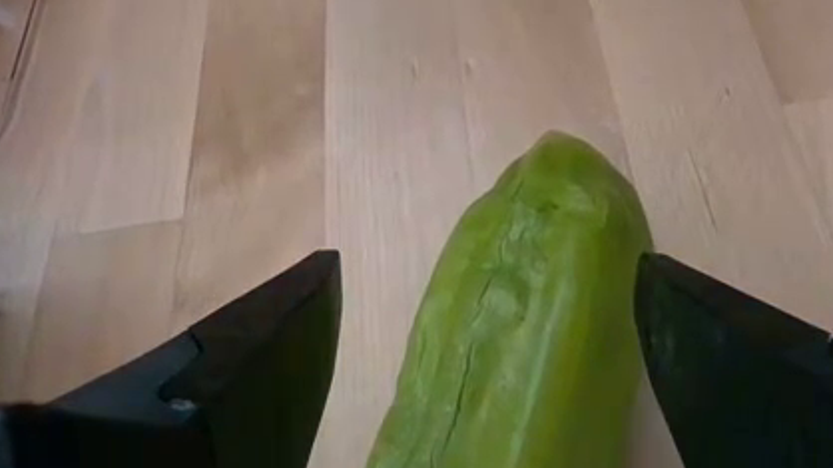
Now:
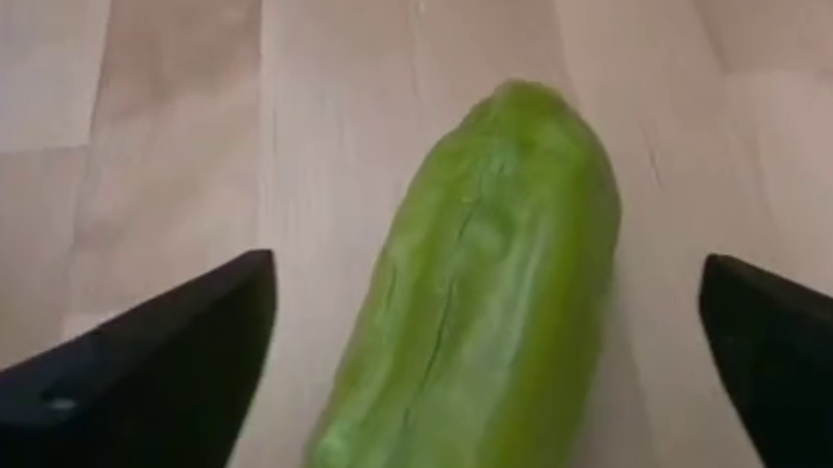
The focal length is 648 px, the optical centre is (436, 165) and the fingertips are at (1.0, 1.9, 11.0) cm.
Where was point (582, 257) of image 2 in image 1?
[603, 317]
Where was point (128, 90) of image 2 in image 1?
[214, 167]
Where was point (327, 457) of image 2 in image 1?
out of view
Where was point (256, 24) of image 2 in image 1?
[320, 97]
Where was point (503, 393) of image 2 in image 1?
[517, 454]
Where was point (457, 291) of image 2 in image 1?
[476, 354]
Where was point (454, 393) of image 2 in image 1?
[471, 453]
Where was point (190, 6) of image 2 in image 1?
[264, 84]
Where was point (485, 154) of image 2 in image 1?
[507, 220]
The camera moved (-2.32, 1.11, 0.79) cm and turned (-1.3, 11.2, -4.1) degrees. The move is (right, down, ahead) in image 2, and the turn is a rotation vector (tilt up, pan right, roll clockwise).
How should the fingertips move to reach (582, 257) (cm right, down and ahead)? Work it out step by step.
In image 1: (603, 317)
Lens distortion: small
With the camera's turn undone = (603, 317) rotated by (1.3, -11.2, 4.1) degrees = (462, 304)
Disparity in x = 462 - 582 = -120 px
Pixels from centre = 462 - 436 = 26 px
Depth = (focal length × move right - pixels from centre × move ahead) / disparity = (648 × (-2.32) - 26 × 0.79) / (-120) = (-1503.36 - 20.54) / (-120) = -1523.9 / (-120) = 12.7 cm
Right of the camera = (x - centre x) × depth / focal length = (582 - 436) × 12.7 / 648 = 2.9 cm
Down from the camera = (y - centre y) × depth / focal length = (257 - 165) × 12.7 / 648 = 1.8 cm
Offset = (right, down, depth) - fingertips = (2.9, 1.8, 12.7) - (1.0, 1.9, 11.0) = (1.9, -0.1, 1.7) cm
Is that point where the fingertips would close? no
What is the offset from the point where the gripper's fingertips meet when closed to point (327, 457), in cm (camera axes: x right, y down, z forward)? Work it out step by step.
In image 1: out of view, so can't triangulate
Depth by eye ≈ 11.1 cm
Right of the camera = (x - centre x) × depth / focal length = (327 - 436) × 11.1 / 648 = -1.9 cm
Down from the camera = (y - centre y) × depth / focal length = (457 - 165) × 11.1 / 648 = 5.0 cm
Offset = (right, down, depth) - fingertips = (-1.9, 5.0, 11.1) - (1.0, 1.9, 11.0) = (-2.9, 3.1, 0.1) cm
Is that point where the fingertips would close? no
